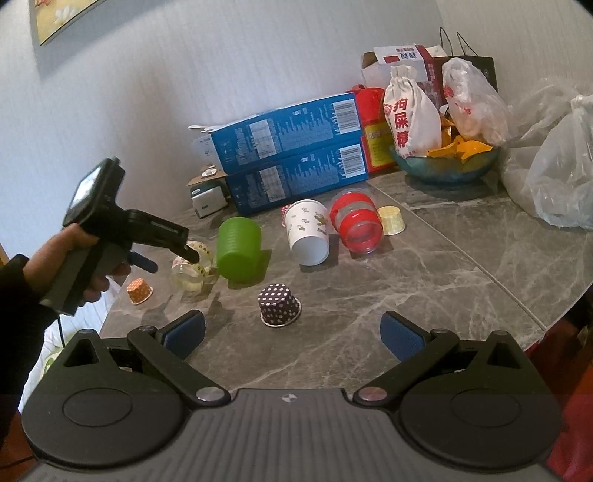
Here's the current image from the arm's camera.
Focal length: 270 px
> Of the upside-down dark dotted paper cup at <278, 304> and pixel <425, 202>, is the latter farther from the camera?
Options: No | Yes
Yes
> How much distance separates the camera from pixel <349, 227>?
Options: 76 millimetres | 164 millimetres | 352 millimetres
352 millimetres
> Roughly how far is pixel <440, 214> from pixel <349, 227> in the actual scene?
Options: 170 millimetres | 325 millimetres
170 millimetres
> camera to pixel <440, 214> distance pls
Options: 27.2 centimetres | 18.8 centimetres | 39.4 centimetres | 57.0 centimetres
39.4 centimetres
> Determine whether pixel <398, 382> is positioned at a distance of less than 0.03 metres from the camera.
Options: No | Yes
No
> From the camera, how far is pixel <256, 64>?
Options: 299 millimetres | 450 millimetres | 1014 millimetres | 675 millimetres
675 millimetres
